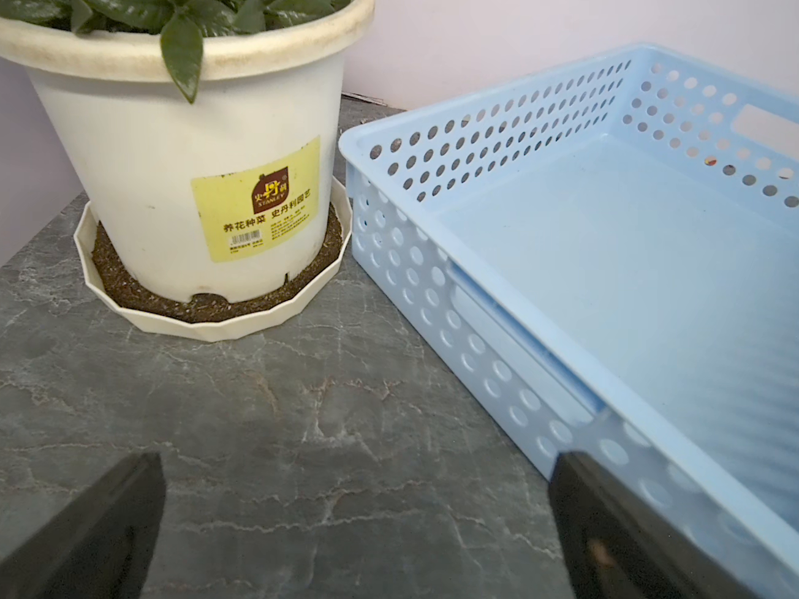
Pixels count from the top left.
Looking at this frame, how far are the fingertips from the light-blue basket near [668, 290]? The gap is 0.278 m.
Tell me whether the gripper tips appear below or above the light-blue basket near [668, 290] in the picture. In the picture, the gripper tips are below the light-blue basket near [668, 290].
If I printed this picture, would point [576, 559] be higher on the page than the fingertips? No.
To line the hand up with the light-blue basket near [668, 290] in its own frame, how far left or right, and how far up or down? Go 0.213 m to the right and 0.063 m down.
